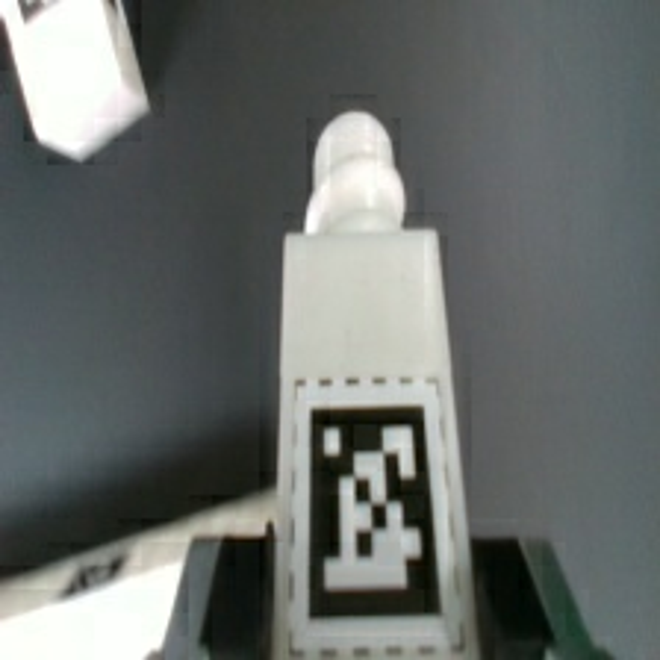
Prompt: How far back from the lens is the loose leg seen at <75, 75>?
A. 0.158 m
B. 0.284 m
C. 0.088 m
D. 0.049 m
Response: A

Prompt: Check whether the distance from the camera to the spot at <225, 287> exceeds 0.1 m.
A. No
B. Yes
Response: B

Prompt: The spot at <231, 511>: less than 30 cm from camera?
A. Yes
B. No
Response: A

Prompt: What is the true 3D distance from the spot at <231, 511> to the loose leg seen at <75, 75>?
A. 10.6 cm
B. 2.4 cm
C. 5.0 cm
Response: A

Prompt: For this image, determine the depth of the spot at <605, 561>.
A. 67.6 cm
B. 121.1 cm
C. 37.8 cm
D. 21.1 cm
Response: D

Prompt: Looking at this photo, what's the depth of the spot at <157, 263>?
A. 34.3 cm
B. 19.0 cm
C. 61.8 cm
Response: B

